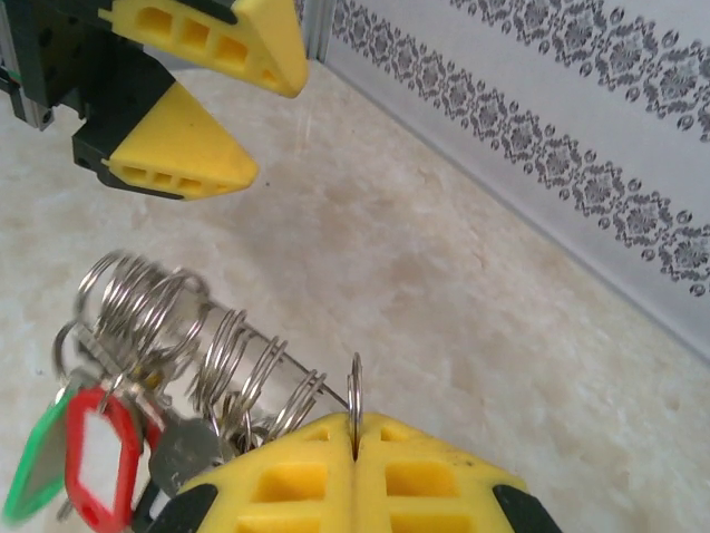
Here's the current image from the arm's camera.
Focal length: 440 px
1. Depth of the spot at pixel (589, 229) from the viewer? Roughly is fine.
54 cm
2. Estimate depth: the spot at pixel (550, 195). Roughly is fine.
57 cm
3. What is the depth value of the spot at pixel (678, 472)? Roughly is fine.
36 cm
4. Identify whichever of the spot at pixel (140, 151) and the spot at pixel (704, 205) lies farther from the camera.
the spot at pixel (704, 205)
